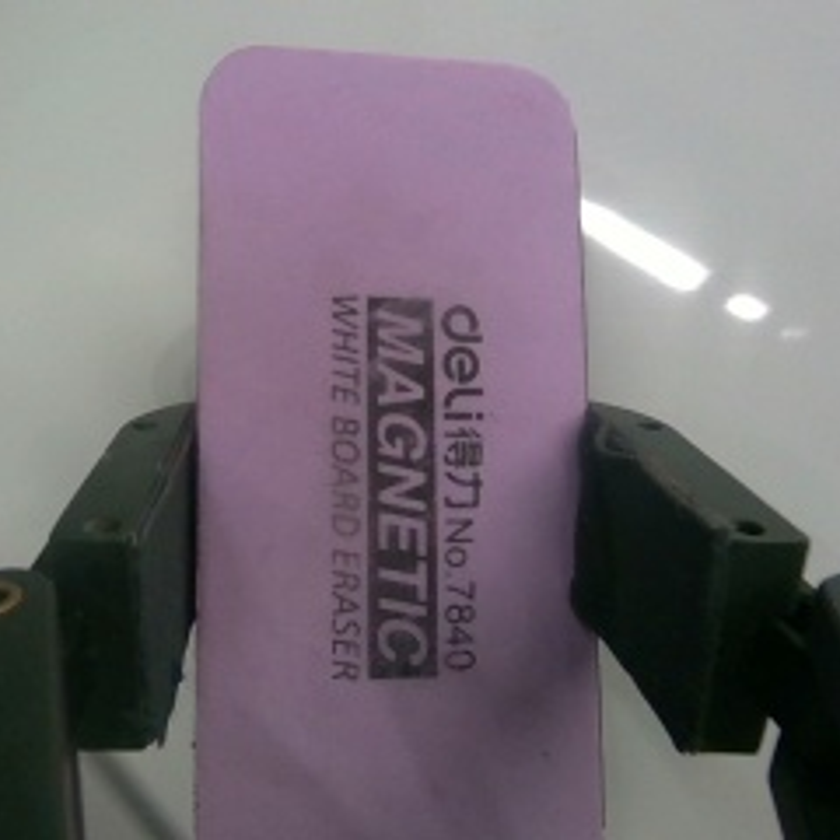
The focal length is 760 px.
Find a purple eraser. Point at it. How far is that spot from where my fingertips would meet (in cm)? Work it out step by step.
Where the fingertips would meet: at (380, 463), depth: about 11.2 cm
Purple eraser: at (400, 691), depth: about 8.5 cm
Forward = object depth - fingertip depth = 8.5 - 11.2 = -2.7 cm
Right of the fingertips: about 0.0 cm
Down from the fingertips: about 2.4 cm
Straight-line distance = sqrt(forward^2 + right^2 + down^2) = sqrt((-2.7)^2 + 0.0^2 + 2.4^2) = 3.6 cm
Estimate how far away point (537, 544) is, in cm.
9.0
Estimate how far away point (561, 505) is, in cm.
9.1
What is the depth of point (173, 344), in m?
0.147
